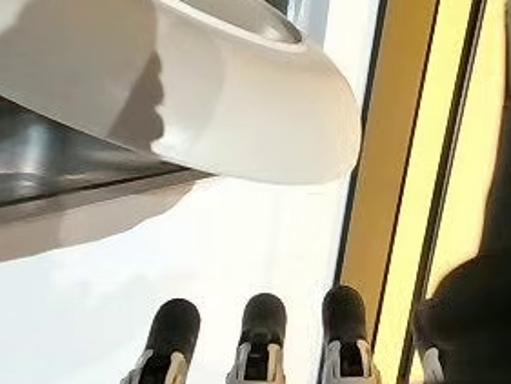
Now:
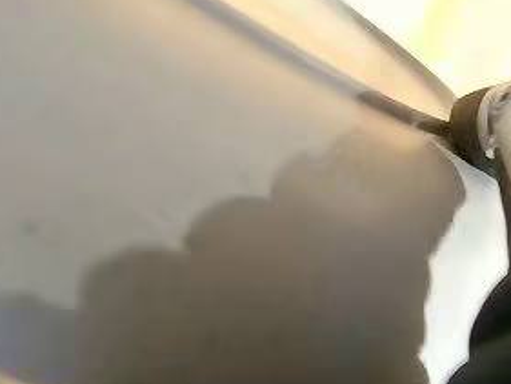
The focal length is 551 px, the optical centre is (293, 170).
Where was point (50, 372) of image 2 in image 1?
moved
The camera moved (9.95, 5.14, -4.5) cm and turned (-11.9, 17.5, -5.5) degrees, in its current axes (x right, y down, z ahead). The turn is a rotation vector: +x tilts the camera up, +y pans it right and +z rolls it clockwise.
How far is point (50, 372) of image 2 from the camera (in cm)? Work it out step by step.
Same point in image 1: it moved, so can't triangulate
Depth ≈ 6.9 cm
